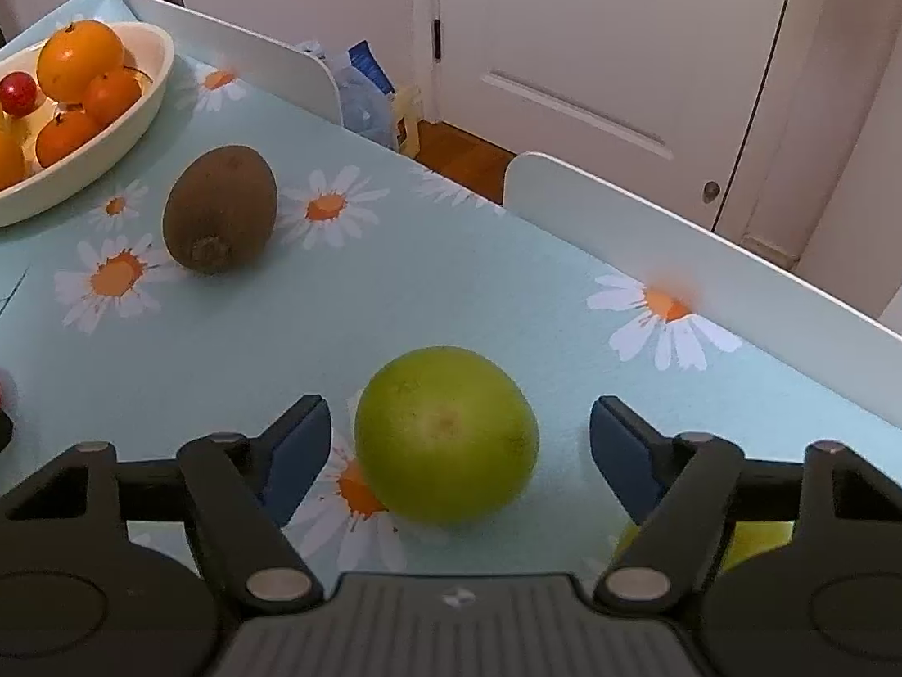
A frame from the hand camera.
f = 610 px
Query: To reach the large orange seen at (86, 49) from the image centre, should the gripper move away from or towards the image's left edge?
Result: towards
Query: Suppose the green apple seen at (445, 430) and the large orange seen at (86, 49) were aligned directly in front of the lens, one behind the other. Which would be hidden, the green apple or the large orange seen at (86, 49)?
Result: the large orange
Query: If the green apple is pushed straight away from the large orange seen at (86, 49), which way does the green apple slide in the image, right or left?
Result: right
Query: Which direction, as seen by the camera, would carry the green apple away from the brown kiwi rather than toward it: left or right?
Result: right
Query: To stretch a string straight from the camera to one object, which needs the shorter string, the green apple or the large orange seen at (86, 49)?
Result: the green apple
Query: Which direction, right or left, would you tug the brown kiwi to get it farther from the middle of the image?
Result: left
